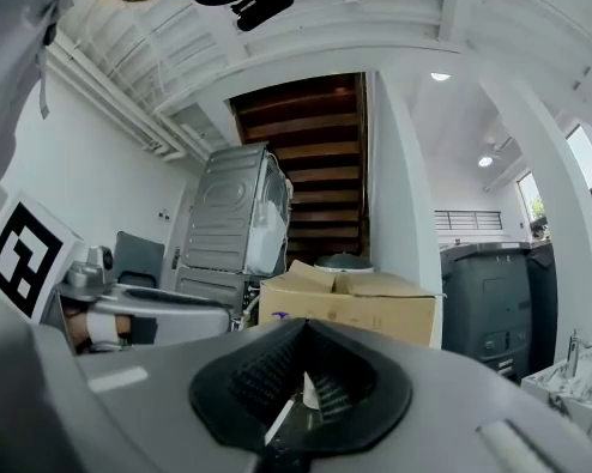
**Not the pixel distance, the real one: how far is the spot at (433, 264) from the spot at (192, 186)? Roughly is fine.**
roughly 327cm

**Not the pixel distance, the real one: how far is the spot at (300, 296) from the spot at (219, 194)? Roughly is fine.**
roughly 87cm

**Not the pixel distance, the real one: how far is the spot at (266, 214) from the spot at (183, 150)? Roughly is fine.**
roughly 186cm

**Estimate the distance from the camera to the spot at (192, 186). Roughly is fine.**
That's 276cm.

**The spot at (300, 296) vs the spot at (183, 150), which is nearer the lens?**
Pretty sure it's the spot at (300, 296).

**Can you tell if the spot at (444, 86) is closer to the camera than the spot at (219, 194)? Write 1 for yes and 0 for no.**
0

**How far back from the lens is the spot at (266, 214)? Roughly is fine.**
Roughly 109cm from the viewpoint.

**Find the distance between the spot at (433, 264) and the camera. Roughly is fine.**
62cm.

